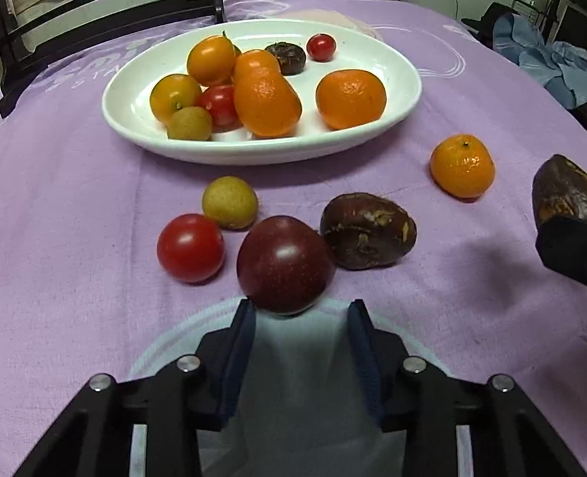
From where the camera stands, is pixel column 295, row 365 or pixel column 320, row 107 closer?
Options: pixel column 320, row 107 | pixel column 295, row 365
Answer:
pixel column 295, row 365
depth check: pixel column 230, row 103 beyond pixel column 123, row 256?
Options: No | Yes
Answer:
Yes
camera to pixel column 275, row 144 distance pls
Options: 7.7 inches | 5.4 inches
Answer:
5.4 inches
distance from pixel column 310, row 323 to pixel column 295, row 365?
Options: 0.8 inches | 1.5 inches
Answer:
0.8 inches
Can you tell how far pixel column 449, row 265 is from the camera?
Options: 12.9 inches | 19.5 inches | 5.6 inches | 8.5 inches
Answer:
5.6 inches
